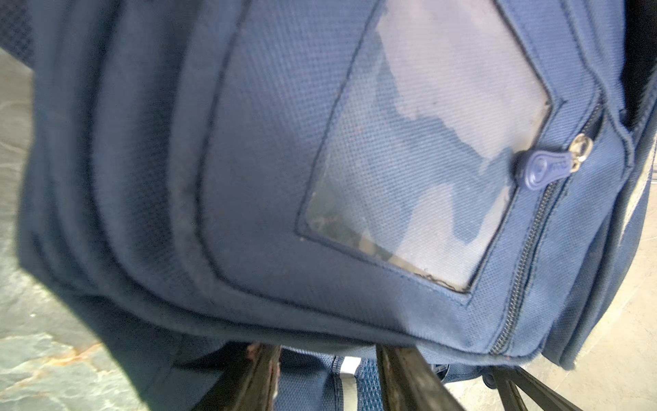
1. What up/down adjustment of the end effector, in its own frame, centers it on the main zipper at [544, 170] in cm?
5.0 centimetres up
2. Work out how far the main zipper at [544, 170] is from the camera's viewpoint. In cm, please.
roughly 10.5 centimetres
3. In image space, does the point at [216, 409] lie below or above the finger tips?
below
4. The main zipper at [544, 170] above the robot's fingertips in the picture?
yes
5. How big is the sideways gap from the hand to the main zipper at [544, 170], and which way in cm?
10.0 centimetres right
